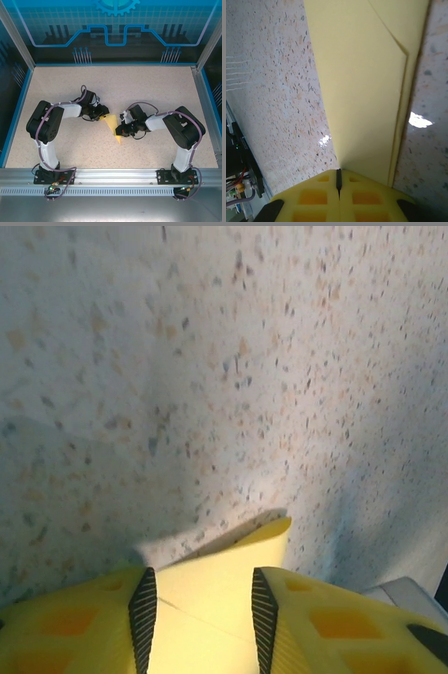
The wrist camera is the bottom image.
the paper @ <221, 557> offset left or right of the jaws = Right by 0.6 cm
fingertip approach offset of the paper @ <221, 557> = 1.9 cm
